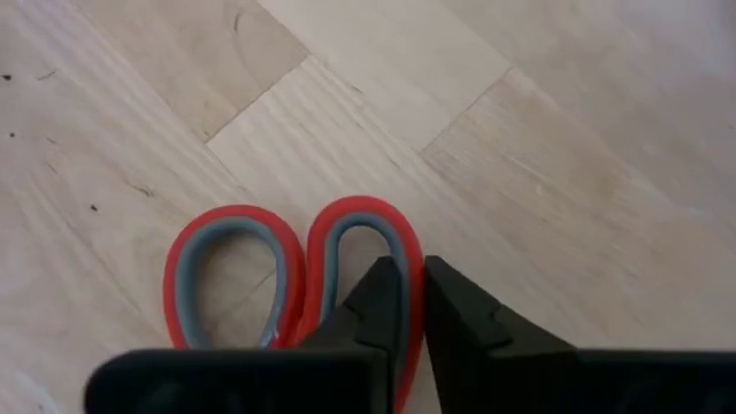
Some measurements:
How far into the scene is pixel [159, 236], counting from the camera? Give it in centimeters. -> Roughly 10.5 cm from the viewpoint.
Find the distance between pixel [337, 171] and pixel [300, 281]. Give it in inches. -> It's about 1.3 in.
